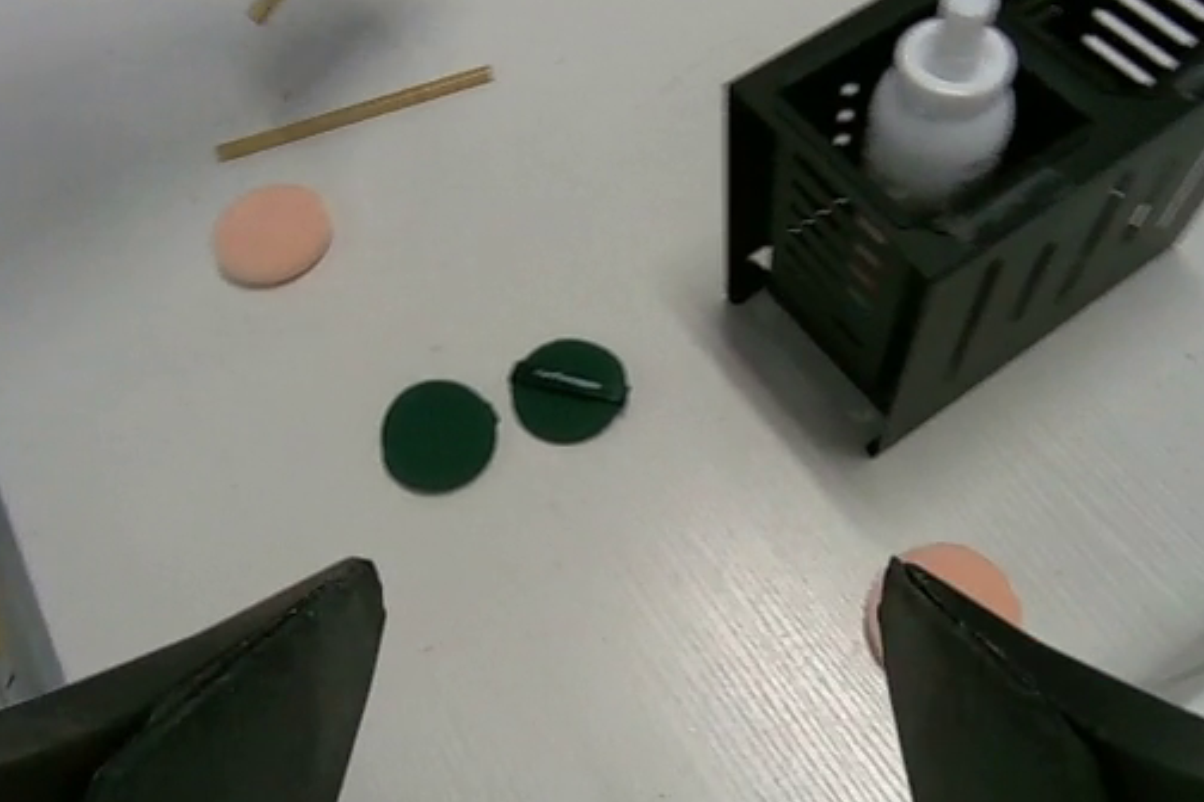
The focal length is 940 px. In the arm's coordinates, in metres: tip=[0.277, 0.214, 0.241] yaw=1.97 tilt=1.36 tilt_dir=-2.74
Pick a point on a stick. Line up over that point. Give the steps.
Stick: pixel (474, 77)
Spot straight below the gripper: (675, 798)
Gap right in the picture ≈ -0.111 m
Gap up in the picture ≈ 0.375 m
Picture right, in the arm's axes = (cos(yaw), sin(yaw)) = (cos(1.97), sin(1.97)) = (-0.389, 0.921)
Picture up, in the arm's axes = (-sin(yaw), cos(yaw)) = (-0.921, -0.389)
Move = gap right × picture right + gap up × picture up = -0.111 × (-0.389, 0.921) + 0.375 × (-0.921, -0.389) = (-0.302, -0.248) m
Target = tip + move = (0.277, 0.214) + (-0.302, -0.248) = (-0.025, -0.034) m
Length of the move = √((-0.302)² + (-0.248)²) = 0.391 m
Lined up already (within 0.02 m)? 0.391 ≥ 0.02, so no
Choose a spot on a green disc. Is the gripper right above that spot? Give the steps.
Green disc: pixel (438, 428)
Spot straight below the gripper: (675, 798)
Gap right in the picture ≈ -0.106 m
Gap up in the picture ≈ 0.157 m
Picture right, in the arm's axes = (cos(yaw), sin(yaw)) = (cos(1.97), sin(1.97)) = (-0.389, 0.921)
Picture up, in the arm's axes = (-sin(yaw), cos(yaw)) = (-0.921, -0.389)
Move = gap right × picture right + gap up × picture up = -0.106 × (-0.389, 0.921) + 0.157 × (-0.921, -0.389) = (-0.103, -0.159) m
Target = tip + move = (0.277, 0.214) + (-0.103, -0.159) = (0.174, 0.055) m
Length of the move = √((-0.103)² + (-0.159)²) = 0.189 m
Lined up (within 0.02 m)? 0.189 ≥ 0.02, so no
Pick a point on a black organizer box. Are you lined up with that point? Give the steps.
Black organizer box: pixel (916, 332)
Spot straight below the gripper: (675, 798)
Gap right in the picture ≈ 0.084 m
Gap up in the picture ≈ 0.136 m
Picture right, in the arm's axes = (cos(yaw), sin(yaw)) = (cos(1.97), sin(1.97)) = (-0.389, 0.921)
Picture up, in the arm's axes = (-sin(yaw), cos(yaw)) = (-0.921, -0.389)
Move = gap right × picture right + gap up × picture up = 0.084 × (-0.389, 0.921) + 0.136 × (-0.921, -0.389) = (-0.158, 0.024) m
Target = tip + move = (0.277, 0.214) + (-0.158, 0.024) = (0.119, 0.238) m
Length of the move = √((-0.158)² + 0.024²) = 0.160 m
Lined up (within 0.02 m)? 0.160 ≥ 0.02, so no
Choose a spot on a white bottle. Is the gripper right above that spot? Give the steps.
White bottle: pixel (942, 106)
Spot straight below the gripper: (675, 798)
Gap right in the picture ≈ 0.087 m
Gap up in the picture ≈ 0.179 m
Picture right, in the arm's axes = (cos(yaw), sin(yaw)) = (cos(1.97), sin(1.97)) = (-0.389, 0.921)
Picture up, in the arm's axes = (-sin(yaw), cos(yaw)) = (-0.921, -0.389)
Move = gap right × picture right + gap up × picture up = 0.087 × (-0.389, 0.921) + 0.179 × (-0.921, -0.389) = (-0.199, 0.010) m
Target = tip + move = (0.277, 0.214) + (-0.199, 0.010) = (0.078, 0.224) m
Length of the move = √((-0.199)² + 0.010²) = 0.199 m
Lined up (within 0.02 m)? 0.199 ≥ 0.02, so no
